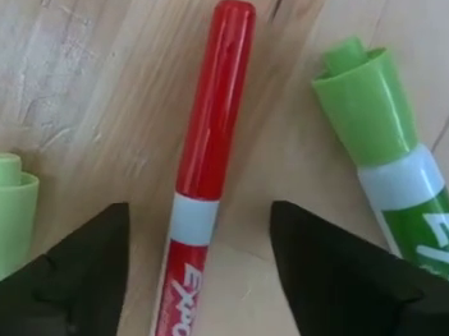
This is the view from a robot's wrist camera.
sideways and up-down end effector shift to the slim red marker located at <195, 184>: Left by 0.003 meters, then up by 0.015 meters.
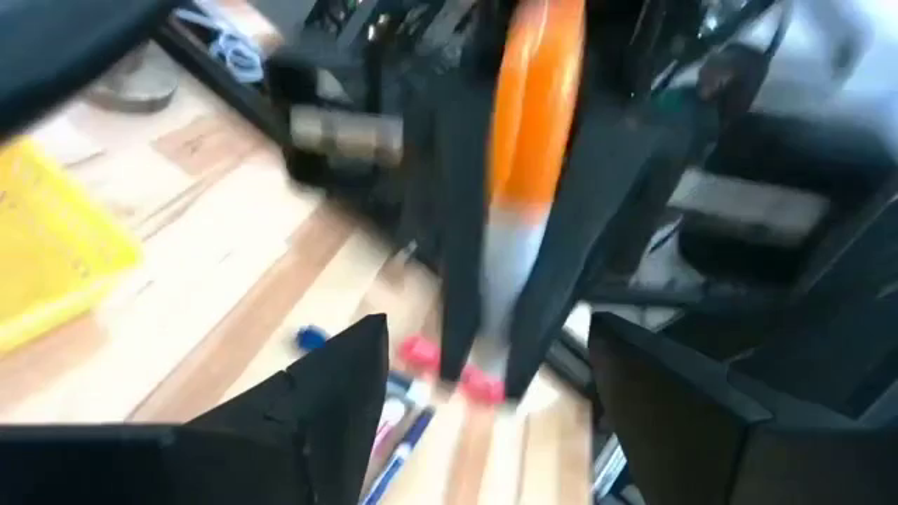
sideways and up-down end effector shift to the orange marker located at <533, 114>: Right by 0.005 meters, then up by 0.051 meters.
